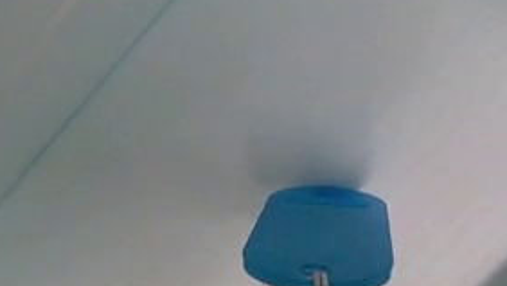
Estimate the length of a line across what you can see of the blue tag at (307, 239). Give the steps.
Actual size ≈ 2.3 cm
Endpoints: (249, 239), (389, 239)
Size in the image = 389 - 249 = 140 px
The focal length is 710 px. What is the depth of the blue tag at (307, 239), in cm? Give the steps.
Depth = focal length × actual size / size in the image = 710 × 2.3 / 140 = 11.7 cm
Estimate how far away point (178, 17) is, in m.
0.138
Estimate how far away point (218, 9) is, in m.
0.137
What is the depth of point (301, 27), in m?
0.137
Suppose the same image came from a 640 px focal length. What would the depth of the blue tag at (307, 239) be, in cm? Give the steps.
Depth = focal length × actual size / size in the image = 640 × 2.3 / 140 = 10.5 cm
